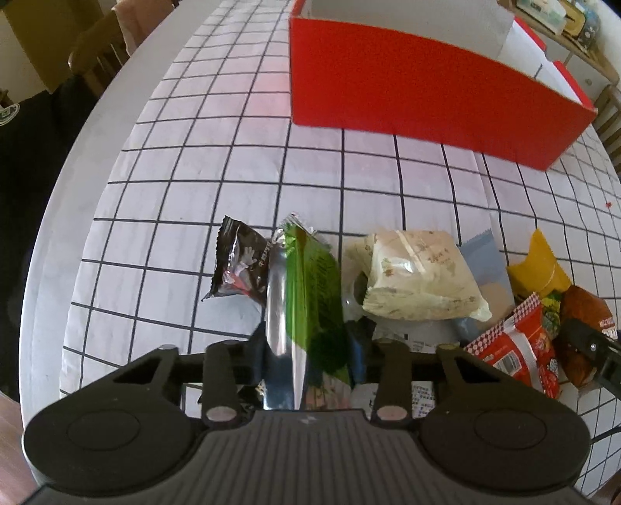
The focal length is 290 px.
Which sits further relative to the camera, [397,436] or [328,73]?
[328,73]

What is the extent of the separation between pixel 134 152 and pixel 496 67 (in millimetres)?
311

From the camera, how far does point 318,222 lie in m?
0.204

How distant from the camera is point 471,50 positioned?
27.8 cm

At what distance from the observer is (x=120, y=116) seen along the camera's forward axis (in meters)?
0.251

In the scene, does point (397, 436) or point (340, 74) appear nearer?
point (397, 436)

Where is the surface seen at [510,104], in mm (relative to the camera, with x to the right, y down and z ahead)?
(159, -121, 162)

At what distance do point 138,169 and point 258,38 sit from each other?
9.36 inches

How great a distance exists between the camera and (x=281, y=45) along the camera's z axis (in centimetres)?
28.7

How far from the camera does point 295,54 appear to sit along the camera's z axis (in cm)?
16.2

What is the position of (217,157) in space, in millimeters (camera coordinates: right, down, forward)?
(-75, -85, 224)

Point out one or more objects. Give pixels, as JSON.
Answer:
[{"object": "green packet", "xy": [310, 287]}]

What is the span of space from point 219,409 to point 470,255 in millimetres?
174

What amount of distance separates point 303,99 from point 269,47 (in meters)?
0.163

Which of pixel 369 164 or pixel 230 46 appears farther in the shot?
pixel 230 46

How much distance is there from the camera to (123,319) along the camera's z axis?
178mm

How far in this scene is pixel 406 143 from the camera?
231 mm

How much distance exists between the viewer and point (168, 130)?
23.7 centimetres
